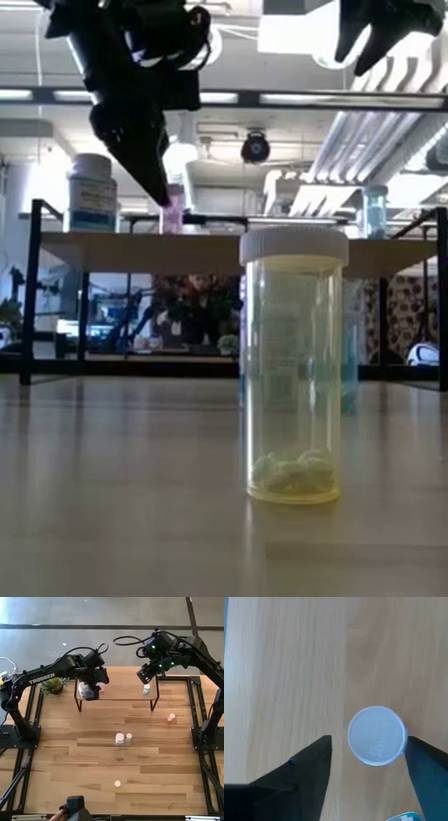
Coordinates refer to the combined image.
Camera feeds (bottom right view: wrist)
Teleop check: in the wrist view, should I jog up or down to line up with the white-capped bottle at pixel (377,735), and how far?
Answer: up 0.015 m
